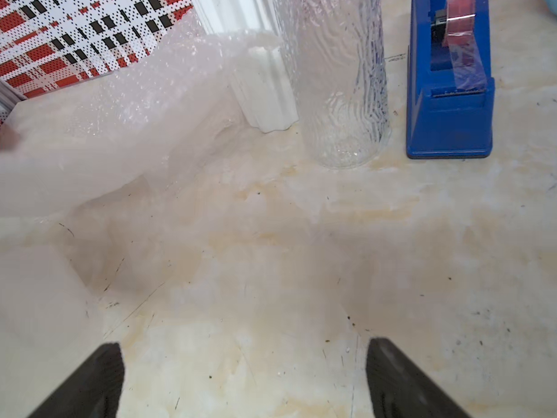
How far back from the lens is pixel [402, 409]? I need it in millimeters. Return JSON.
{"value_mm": 91}

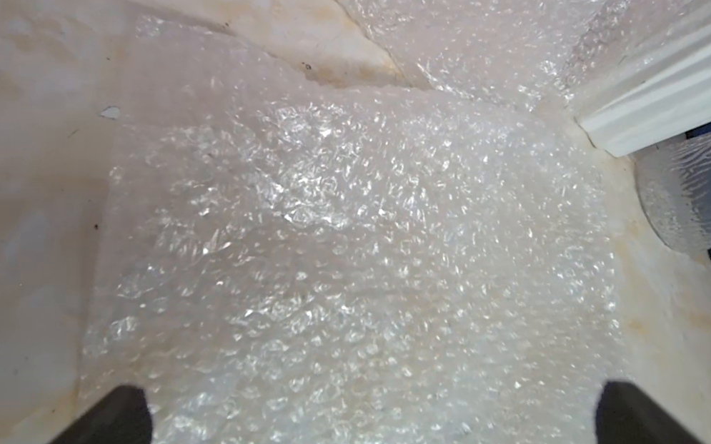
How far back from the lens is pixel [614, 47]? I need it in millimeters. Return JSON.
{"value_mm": 330}

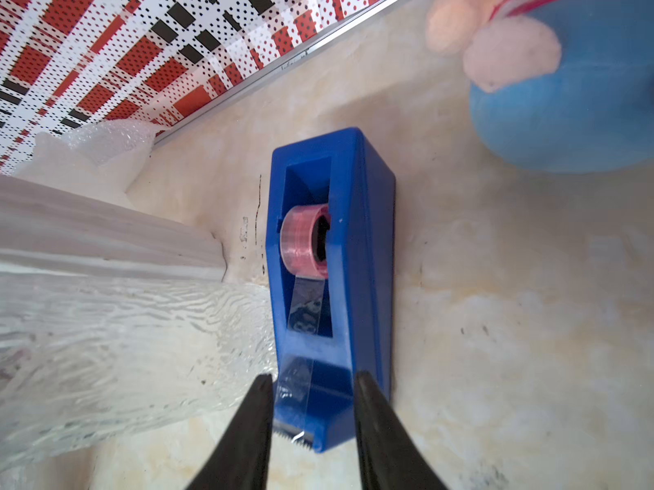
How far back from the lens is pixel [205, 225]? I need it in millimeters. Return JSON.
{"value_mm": 293}

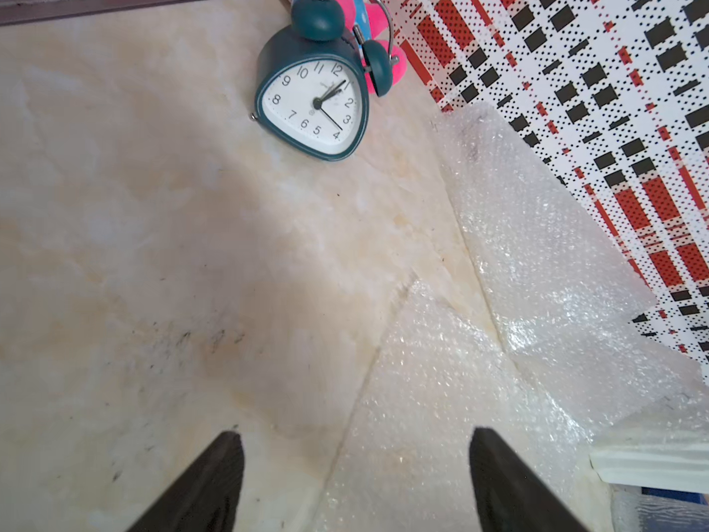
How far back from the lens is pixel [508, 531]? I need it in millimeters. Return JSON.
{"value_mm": 77}

